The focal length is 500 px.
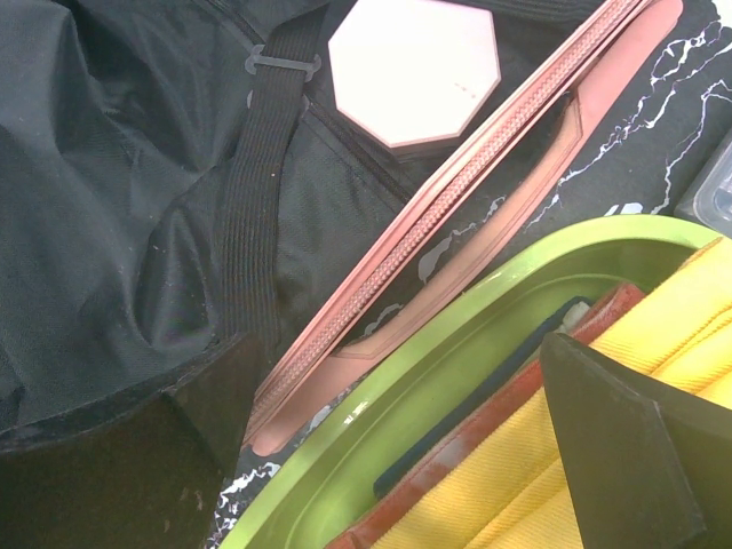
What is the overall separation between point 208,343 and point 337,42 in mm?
154

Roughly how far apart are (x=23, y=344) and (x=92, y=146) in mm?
99

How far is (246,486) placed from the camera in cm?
26.6

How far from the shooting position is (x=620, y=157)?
23.4 centimetres

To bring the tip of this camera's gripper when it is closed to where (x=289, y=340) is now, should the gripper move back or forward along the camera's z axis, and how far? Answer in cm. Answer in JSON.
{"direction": "forward", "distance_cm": 5.7}

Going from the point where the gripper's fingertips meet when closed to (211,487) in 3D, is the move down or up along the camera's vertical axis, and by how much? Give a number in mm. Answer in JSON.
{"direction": "down", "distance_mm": 27}

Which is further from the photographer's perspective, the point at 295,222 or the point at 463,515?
the point at 295,222

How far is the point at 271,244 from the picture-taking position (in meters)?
0.22

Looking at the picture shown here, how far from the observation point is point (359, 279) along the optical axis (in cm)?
16.0

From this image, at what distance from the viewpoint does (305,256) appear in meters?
0.22

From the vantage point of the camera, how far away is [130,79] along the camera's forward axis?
255mm

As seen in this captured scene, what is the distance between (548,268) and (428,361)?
0.182 ft

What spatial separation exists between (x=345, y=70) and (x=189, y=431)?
14.5cm

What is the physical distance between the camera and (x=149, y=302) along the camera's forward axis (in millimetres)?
259

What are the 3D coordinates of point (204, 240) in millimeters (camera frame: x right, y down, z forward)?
(-72, -15, 229)

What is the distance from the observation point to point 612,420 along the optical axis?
93 millimetres

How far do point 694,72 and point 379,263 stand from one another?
194 millimetres

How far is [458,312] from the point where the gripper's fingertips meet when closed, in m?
0.03

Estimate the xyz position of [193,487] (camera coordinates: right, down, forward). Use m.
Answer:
(-0.035, 0.044, 0.105)

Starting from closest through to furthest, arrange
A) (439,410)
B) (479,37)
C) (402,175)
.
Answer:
(479,37) → (402,175) → (439,410)

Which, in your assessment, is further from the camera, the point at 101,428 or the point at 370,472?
the point at 370,472

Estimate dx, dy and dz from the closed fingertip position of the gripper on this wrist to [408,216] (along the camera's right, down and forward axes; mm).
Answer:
(3, -38, 3)

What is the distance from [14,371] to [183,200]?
0.324ft

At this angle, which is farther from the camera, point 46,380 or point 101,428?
point 46,380

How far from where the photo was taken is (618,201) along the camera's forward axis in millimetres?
234

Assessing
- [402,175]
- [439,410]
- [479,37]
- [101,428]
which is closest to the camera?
[101,428]

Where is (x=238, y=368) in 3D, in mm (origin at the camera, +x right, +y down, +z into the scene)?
(-33, 25, 132)
